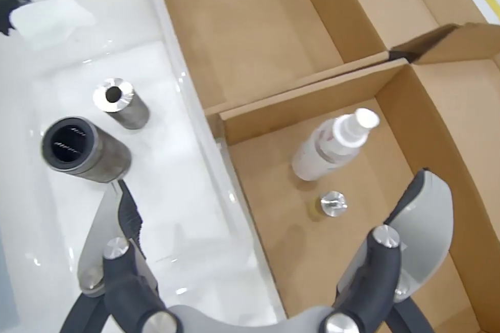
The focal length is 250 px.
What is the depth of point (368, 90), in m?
0.29
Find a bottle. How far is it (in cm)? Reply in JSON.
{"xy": [331, 143], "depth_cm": 18.4}
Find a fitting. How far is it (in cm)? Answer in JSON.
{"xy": [333, 204], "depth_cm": 26.0}
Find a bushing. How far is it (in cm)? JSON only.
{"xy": [120, 103], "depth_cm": 23.9}
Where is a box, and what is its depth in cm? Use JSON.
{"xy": [453, 107], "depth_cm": 25.5}
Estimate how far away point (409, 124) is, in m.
0.28
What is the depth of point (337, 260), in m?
0.27
